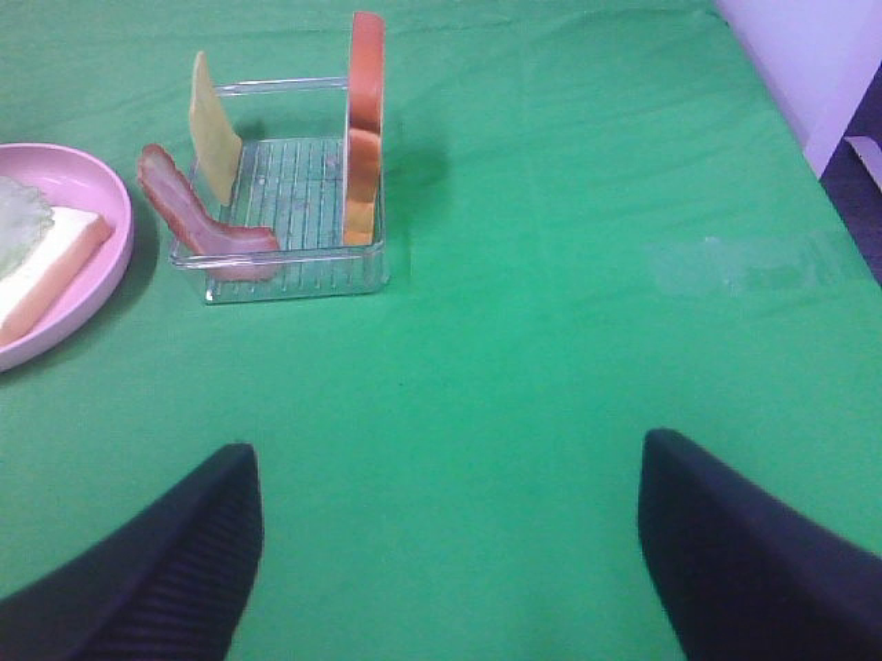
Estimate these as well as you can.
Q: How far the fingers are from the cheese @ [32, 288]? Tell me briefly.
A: I'd put it at 41.1 cm.
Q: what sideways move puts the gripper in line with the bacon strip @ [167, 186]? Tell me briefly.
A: I'd say 16.1 cm to the left.
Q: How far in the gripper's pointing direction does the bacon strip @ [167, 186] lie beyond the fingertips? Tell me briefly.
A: Still 32.6 cm.
